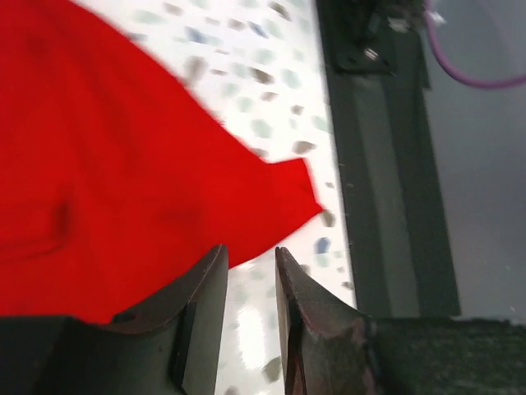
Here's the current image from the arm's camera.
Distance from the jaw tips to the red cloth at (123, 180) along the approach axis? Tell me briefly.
Roughly 8.7 centimetres.
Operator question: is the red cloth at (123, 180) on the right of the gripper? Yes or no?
no
